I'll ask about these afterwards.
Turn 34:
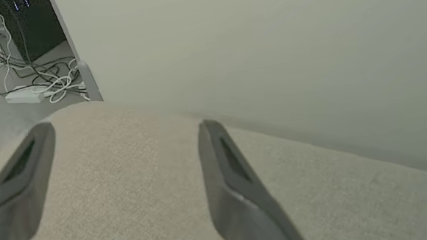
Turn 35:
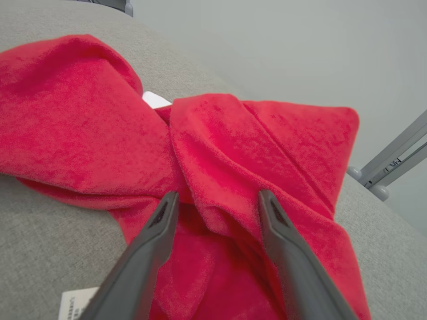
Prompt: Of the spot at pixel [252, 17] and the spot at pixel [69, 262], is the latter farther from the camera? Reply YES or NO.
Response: NO

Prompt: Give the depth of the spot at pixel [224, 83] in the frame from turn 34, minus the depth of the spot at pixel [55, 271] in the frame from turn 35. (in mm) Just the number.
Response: 639

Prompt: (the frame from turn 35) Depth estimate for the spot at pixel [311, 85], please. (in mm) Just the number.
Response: 528

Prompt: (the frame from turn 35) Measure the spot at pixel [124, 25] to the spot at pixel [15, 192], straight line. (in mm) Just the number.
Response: 380

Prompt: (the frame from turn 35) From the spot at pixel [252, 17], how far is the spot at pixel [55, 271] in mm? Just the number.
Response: 648

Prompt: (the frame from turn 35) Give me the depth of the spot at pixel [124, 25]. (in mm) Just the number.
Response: 411

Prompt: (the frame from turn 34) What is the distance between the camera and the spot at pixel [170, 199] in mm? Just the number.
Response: 324

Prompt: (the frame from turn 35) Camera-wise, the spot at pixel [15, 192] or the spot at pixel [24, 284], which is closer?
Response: spot at pixel [24, 284]

